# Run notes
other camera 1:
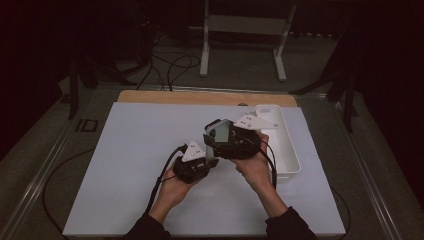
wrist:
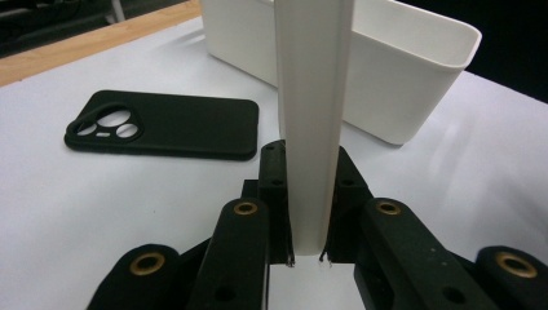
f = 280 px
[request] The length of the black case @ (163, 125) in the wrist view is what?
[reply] 16.0 cm.
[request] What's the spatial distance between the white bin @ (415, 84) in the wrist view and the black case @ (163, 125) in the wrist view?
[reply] 21.9 cm.
